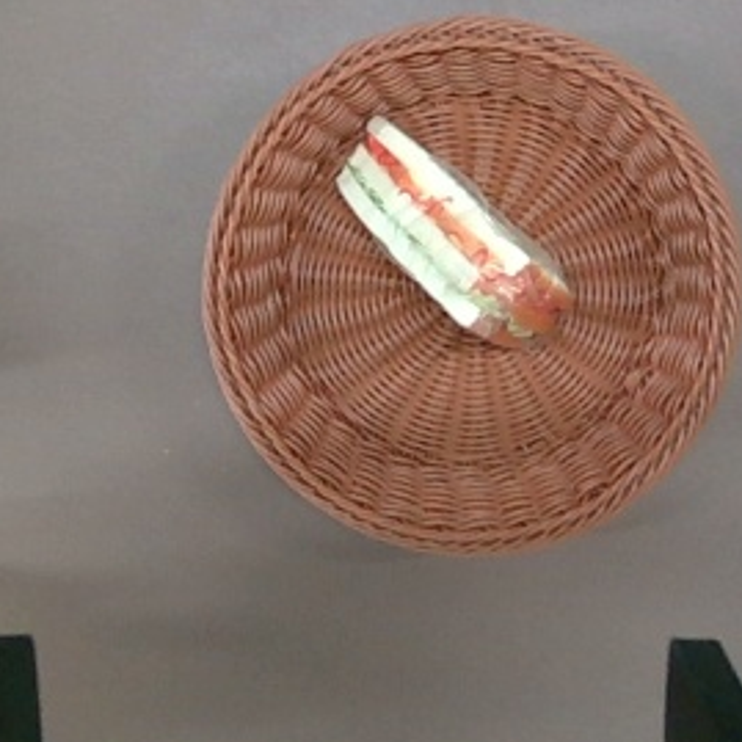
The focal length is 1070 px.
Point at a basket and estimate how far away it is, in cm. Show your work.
Location: (299, 409)
Edge pixels: (473, 17), (473, 550)
Span in pixels = 550 − 17 = 533 px
Real span ≈ 29.1 cm
Distance from the camera = focal length × real span ÷ span in pixels = 1070 × 29.1 ÷ 533 = 58.4 cm
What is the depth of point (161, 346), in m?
0.644
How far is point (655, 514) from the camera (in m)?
0.652
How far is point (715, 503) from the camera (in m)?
0.650
